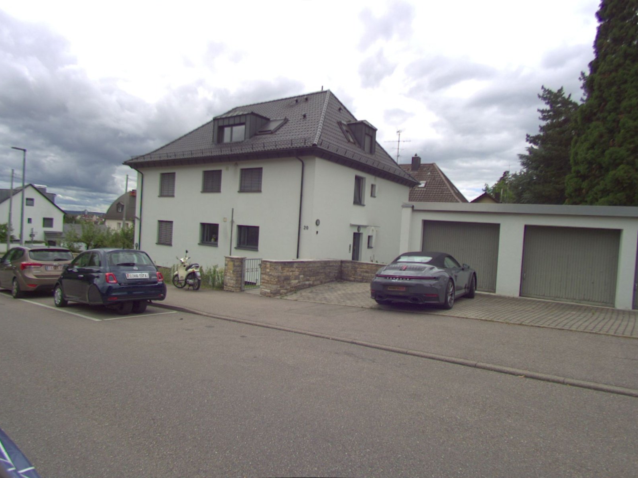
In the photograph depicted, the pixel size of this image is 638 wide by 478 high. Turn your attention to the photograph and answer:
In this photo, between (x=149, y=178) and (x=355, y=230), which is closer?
(x=355, y=230)

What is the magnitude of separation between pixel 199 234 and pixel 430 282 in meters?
15.6

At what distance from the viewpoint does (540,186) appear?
122 feet

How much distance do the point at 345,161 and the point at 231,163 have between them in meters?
5.85

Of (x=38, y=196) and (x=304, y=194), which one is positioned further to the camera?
(x=38, y=196)

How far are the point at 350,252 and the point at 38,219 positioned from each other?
51.2 m

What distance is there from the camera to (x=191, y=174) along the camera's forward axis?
2189cm

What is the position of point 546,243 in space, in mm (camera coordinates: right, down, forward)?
(6742, 123, 12016)

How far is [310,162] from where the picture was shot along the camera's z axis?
56.7 ft

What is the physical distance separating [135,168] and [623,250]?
24162 millimetres

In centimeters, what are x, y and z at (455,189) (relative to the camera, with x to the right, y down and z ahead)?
(1305, -463, 3838)

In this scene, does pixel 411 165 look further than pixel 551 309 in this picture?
Yes

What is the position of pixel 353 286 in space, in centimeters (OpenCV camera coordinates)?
(115, 160, 1362)

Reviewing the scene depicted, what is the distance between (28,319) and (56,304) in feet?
5.65

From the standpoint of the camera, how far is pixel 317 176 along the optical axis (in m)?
17.3

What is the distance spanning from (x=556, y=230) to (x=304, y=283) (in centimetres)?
776

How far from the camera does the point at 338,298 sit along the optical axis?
11467 mm

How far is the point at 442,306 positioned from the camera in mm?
9149

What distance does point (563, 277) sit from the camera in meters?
11.8

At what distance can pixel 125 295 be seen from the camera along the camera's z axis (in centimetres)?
868

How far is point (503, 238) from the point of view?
40.4ft

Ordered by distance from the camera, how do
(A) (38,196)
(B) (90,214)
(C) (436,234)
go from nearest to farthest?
(C) (436,234) < (B) (90,214) < (A) (38,196)

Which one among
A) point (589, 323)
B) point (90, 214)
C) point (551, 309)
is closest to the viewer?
point (589, 323)
